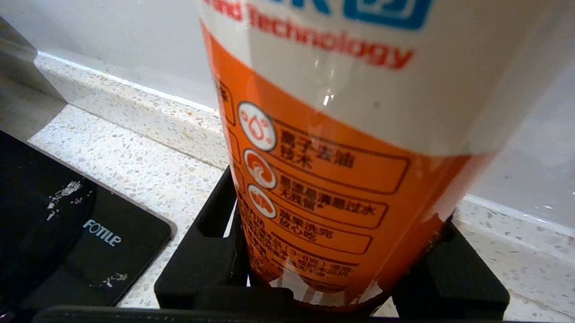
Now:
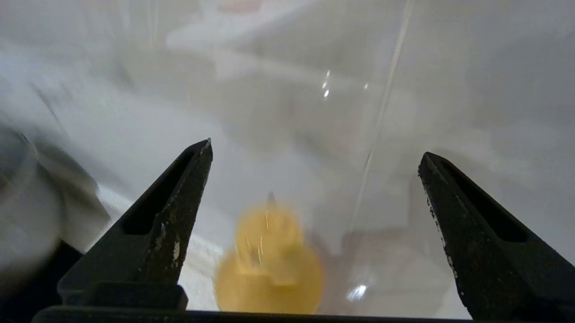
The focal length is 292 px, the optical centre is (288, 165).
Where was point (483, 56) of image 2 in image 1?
out of view
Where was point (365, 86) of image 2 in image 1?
out of view
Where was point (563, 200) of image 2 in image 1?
out of view
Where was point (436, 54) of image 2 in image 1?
out of view
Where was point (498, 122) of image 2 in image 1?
out of view
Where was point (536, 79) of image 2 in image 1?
out of view
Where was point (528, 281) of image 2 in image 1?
on the gripper
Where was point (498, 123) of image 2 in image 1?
out of view
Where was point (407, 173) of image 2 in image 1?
out of view
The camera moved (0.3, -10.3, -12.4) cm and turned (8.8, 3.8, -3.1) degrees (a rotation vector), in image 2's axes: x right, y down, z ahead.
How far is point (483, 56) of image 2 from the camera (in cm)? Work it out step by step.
Match in image 1: out of view, so can't triangulate
Depth by eye ≈ 12.7 cm
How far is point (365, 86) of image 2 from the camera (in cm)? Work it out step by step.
Match in image 1: out of view, so can't triangulate
Depth by eye ≈ 15.9 cm
